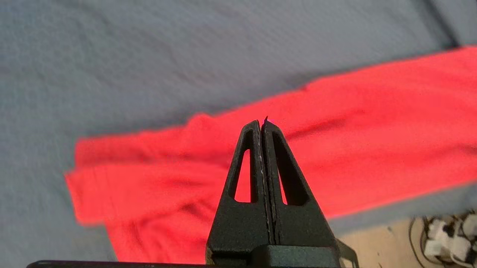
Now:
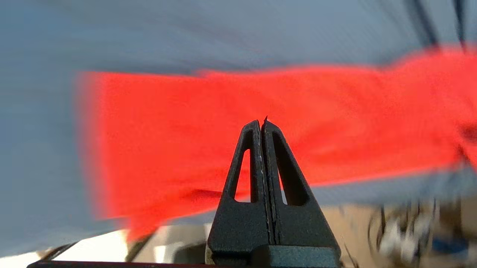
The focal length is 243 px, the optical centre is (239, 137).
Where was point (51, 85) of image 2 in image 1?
[48, 158]
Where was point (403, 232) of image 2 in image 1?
[450, 230]
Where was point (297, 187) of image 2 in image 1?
on the gripper
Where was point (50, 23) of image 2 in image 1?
[41, 100]
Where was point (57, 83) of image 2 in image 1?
[53, 156]
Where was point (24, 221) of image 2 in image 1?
out of view
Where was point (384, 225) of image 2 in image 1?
[426, 223]
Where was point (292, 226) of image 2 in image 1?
on the gripper
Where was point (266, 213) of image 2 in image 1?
on the gripper
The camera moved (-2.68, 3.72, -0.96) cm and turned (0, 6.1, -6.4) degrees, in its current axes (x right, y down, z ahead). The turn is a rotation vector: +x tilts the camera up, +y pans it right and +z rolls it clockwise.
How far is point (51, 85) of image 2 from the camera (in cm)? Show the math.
In image 1: (48, 158)
Lens distortion: small
Without the rotation = (48, 158) rotated by (0, -6.1, 6.4) degrees = (1, 135)
Parallax in x = 1 - 51 = -50 px
Pixels from centre = 1 - 239 = -238 px
Depth = (focal length * move right - pixels from centre * move ahead) / parallax = (243 * (-2.68) - (-238) * (-0.96)) / (-50) = (-651.24 - 228.48) / (-50) = -879.72 / (-50) = 17.6 cm
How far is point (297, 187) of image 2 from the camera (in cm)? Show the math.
In image 1: it moves with the camera, so can't triangulate
Estimated depth ≈ 9.3 cm
